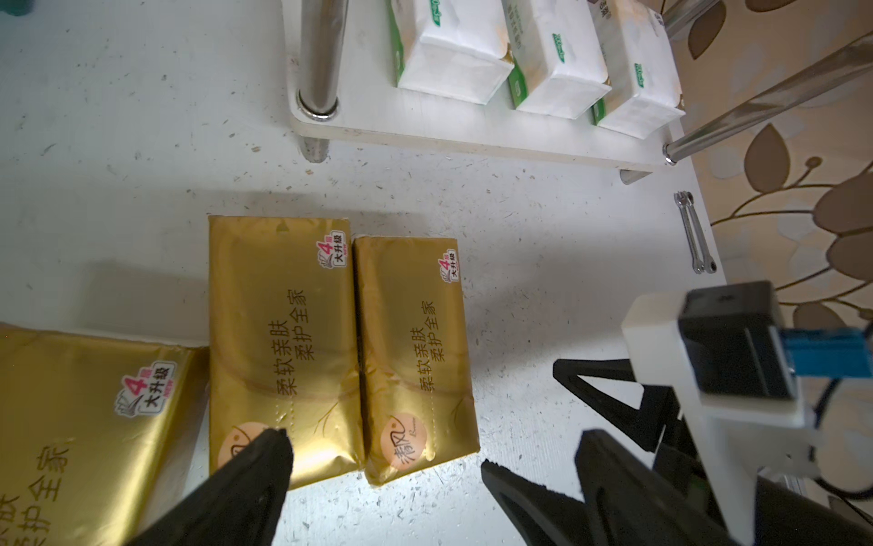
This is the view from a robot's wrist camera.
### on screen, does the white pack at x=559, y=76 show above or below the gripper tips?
The white pack at x=559, y=76 appears above the gripper tips in the frame.

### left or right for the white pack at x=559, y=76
Right, as far as I can tell.

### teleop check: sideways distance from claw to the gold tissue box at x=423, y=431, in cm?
Probably 0.8 cm to the left.

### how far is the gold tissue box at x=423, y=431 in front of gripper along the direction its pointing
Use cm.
7.2 cm in the pointing direction.

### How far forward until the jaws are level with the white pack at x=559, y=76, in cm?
Something like 25.3 cm.

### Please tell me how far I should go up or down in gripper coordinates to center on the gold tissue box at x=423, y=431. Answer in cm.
Move 8.9 cm down.

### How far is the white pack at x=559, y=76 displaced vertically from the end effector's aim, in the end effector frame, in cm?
Moving 11.1 cm up aligns it.

